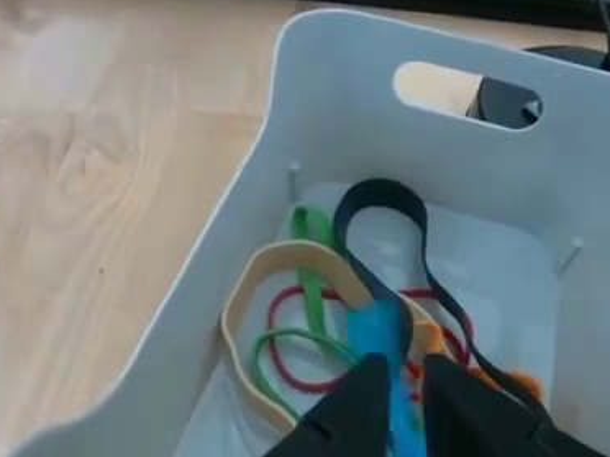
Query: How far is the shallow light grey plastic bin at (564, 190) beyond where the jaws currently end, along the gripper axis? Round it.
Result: Approx. 12 cm.
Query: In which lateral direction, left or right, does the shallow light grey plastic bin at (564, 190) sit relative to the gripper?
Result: Right, I think.
